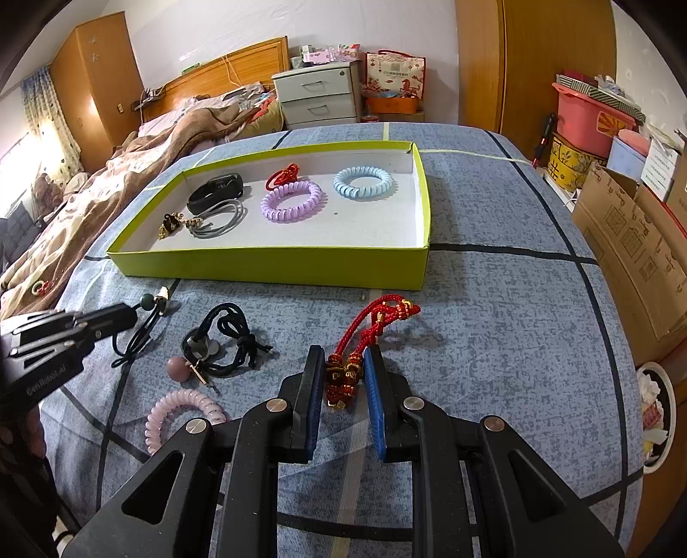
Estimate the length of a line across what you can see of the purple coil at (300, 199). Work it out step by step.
Actual span ~ 5.2 cm
Endpoints: (260, 210), (322, 193)
Span in the image = sqrt((322 - 260)**2 + (210 - 193)**2) = 64 px
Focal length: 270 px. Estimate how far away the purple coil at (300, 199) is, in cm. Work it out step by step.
Distance = focal length * actual span / span in the image = 270 * 5.2 / 64 = 21.9 cm
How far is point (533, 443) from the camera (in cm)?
8.1
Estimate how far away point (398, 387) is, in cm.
8.9
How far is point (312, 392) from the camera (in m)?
0.09
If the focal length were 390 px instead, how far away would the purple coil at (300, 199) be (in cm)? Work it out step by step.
Distance = focal length * actual span / span in the image = 390 * 5.2 / 64 = 31.7 cm
